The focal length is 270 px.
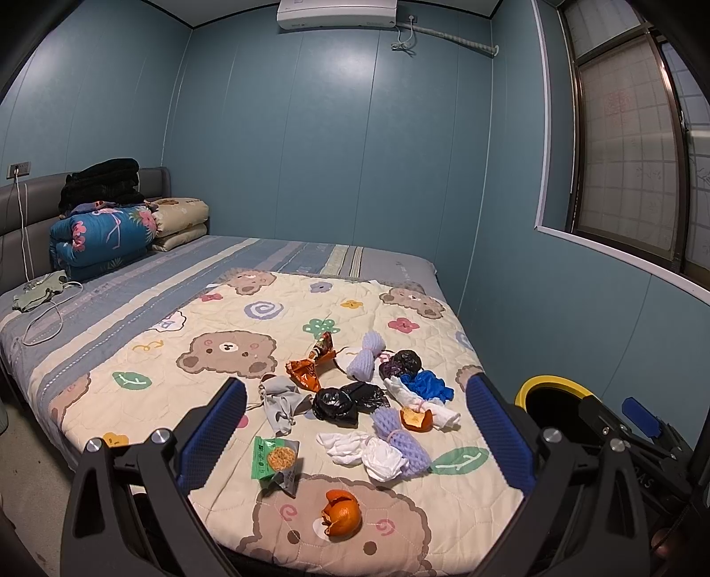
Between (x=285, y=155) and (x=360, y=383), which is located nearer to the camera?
(x=360, y=383)

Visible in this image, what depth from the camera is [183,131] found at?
1.699 metres

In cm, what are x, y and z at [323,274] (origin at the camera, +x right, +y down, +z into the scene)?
(-14.1, -12.5, 125.6)

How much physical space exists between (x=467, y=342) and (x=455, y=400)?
27.5cm

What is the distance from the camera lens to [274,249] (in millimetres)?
1674

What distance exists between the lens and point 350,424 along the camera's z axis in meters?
0.419

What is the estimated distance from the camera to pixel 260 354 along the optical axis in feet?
1.891

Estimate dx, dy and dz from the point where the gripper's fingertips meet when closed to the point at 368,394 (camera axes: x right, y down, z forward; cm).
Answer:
(2.6, 13.0, 33.4)

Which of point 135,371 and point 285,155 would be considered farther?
point 285,155

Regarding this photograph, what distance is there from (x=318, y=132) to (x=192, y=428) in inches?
79.60

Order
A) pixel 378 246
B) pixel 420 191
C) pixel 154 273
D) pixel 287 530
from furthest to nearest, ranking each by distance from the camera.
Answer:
pixel 378 246 → pixel 420 191 → pixel 154 273 → pixel 287 530

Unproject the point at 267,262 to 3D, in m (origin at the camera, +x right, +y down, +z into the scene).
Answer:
(-0.458, -0.206, 1.385)

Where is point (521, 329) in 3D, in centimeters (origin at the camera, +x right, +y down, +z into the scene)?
(73.1, 12.1, 103.0)

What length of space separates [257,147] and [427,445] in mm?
2120

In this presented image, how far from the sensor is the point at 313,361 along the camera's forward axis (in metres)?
0.518

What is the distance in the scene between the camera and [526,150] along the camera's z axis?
1.002 meters

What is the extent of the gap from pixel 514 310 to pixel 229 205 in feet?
6.824

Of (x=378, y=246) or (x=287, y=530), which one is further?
(x=378, y=246)

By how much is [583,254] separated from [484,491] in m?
0.784

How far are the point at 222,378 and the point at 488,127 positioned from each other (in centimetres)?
208.7

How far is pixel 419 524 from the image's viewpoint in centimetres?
24.1

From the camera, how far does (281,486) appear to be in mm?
278

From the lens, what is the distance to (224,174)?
72.05 inches

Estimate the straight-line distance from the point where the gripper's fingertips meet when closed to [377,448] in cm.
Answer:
27.3

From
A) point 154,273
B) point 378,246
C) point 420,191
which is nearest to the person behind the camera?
point 154,273

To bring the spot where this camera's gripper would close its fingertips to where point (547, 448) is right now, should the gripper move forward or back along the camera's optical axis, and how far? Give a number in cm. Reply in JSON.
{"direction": "back", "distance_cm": 7.2}

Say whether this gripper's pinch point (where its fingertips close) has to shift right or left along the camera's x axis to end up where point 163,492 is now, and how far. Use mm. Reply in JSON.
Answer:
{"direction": "left", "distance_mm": 48}
